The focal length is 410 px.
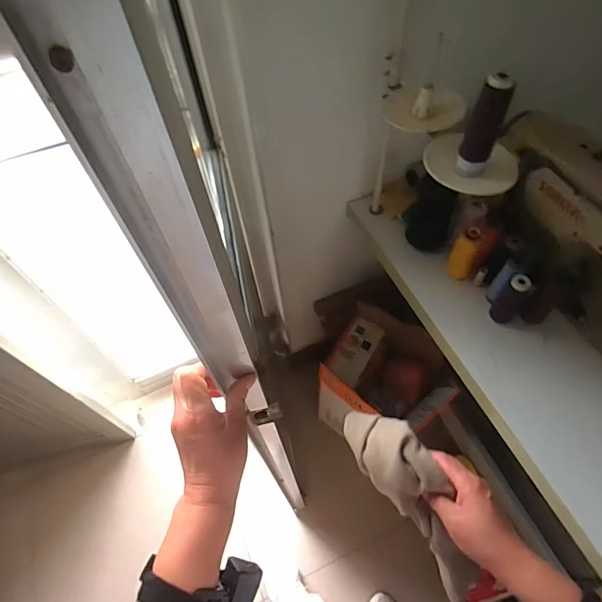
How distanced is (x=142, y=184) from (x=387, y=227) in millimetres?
747

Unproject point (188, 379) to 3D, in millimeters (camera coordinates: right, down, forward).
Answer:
(-98, 68, 360)

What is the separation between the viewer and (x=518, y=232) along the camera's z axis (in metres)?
0.78

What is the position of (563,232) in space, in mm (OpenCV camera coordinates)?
(461, -121, 727)

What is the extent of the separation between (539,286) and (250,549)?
1024mm

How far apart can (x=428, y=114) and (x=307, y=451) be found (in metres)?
1.01

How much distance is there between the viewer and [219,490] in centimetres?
36.7

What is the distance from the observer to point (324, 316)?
123.2cm

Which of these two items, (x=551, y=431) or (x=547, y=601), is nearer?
(x=547, y=601)

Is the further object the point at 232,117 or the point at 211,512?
the point at 232,117

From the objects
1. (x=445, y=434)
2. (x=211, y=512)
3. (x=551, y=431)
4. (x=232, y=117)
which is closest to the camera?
(x=211, y=512)

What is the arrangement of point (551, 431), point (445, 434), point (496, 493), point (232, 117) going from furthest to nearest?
point (445, 434), point (496, 493), point (232, 117), point (551, 431)

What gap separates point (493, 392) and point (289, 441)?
28.69 inches

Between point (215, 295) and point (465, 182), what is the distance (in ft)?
1.36

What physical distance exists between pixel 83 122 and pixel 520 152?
2.528ft

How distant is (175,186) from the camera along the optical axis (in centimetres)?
20.2

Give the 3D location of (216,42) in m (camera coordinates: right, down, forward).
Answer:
(-0.137, -0.416, 0.653)

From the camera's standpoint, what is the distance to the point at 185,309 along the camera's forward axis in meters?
0.29

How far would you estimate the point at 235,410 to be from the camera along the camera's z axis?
383mm

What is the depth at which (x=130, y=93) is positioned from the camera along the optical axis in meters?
0.16

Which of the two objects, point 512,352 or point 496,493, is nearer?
point 512,352

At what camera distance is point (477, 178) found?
545mm

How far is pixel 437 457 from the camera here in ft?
1.55
